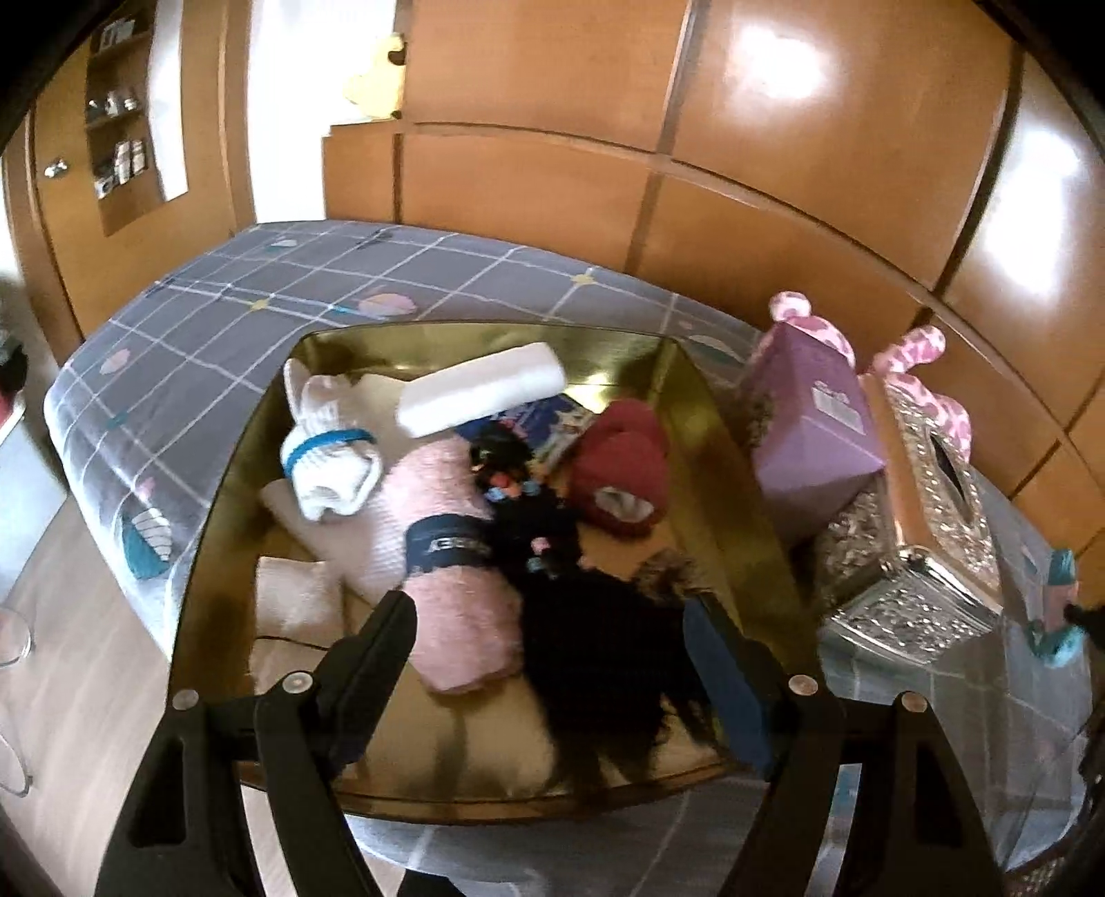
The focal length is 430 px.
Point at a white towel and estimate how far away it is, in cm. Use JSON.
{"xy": [469, 390], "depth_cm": 23.4}
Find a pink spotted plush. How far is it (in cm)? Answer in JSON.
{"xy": [896, 359], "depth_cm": 26.2}
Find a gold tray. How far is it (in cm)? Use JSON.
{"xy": [469, 758], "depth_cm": 15.9}
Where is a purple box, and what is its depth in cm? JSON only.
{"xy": [815, 450], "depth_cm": 18.4}
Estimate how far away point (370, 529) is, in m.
0.21
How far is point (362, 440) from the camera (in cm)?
21.0
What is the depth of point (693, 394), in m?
0.28
